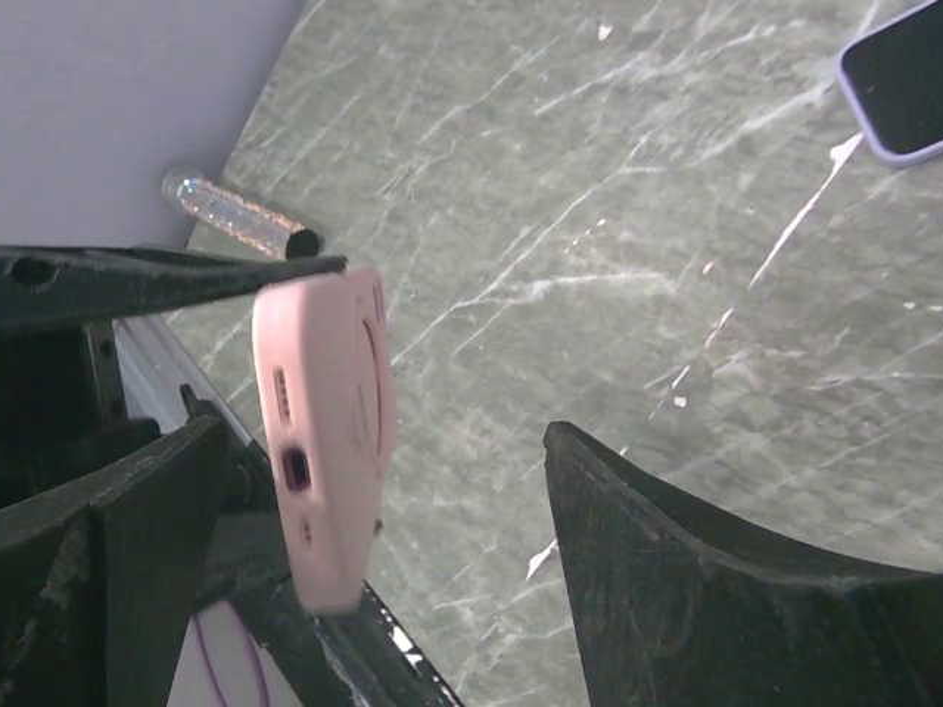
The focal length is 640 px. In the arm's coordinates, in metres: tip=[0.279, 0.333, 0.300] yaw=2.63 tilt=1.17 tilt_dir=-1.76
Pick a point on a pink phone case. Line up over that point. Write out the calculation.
Pink phone case: pixel (332, 427)
Spot straight below the gripper: (383, 430)
Offset right in the image ≈ -0.001 m
Offset up in the image ≈ 0.000 m
Image right, in the arm's axes = (cos(yaw), sin(yaw)) = (cos(2.63), sin(2.63)) = (-0.872, 0.490)
Image up, in the arm's axes = (-sin(yaw), cos(yaw)) = (-0.490, -0.872)
Move = offset right × image right + offset up × image up = -0.001 × (-0.872, 0.490) + 0.000 × (-0.490, -0.872) = (0.001, 0.000) m
New position = tip + move = (0.279, 0.333) + (0.001, 0.000) = (0.280, 0.333) m
Length of the move = √(0.001² + 0.000²) = 0.001 m
Lined up before moving (within 0.02 m)? 0.001 < 0.02, so yes
